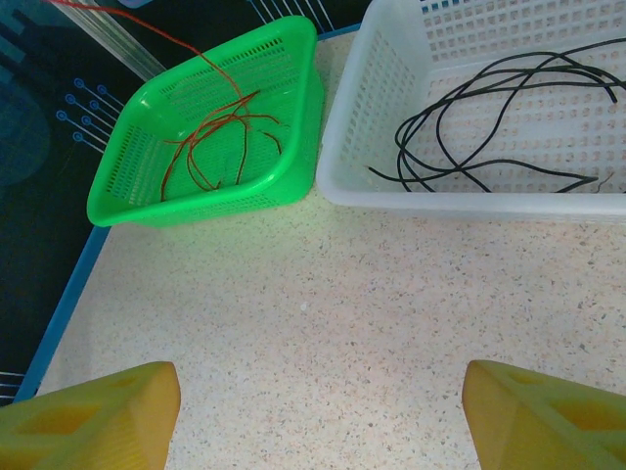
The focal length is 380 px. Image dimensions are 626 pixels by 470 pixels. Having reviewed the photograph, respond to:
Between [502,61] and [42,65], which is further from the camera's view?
[42,65]

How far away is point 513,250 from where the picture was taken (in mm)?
336

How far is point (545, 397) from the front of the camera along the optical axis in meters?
0.071

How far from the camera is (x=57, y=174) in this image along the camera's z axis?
2.258 ft

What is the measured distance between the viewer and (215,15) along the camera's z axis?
65.7 centimetres

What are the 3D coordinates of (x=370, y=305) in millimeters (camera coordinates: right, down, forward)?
(56, 66, 383)

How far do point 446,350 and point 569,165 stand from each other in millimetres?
195

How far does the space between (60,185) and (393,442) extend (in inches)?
27.68

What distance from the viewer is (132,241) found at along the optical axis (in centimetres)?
64.0

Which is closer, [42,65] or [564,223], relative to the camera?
[564,223]

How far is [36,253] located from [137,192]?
0.230 metres

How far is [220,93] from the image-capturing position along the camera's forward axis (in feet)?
1.991

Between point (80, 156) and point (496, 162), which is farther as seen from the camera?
point (80, 156)

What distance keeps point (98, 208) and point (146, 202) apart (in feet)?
0.269

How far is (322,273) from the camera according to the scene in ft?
1.400

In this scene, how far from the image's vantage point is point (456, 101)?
0.419 m

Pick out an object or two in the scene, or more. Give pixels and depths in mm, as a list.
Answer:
- speckled table [323, 322]: 402 mm
- white lattice basket [440, 201]: 274 mm

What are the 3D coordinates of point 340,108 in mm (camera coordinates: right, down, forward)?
(25, -124, 363)
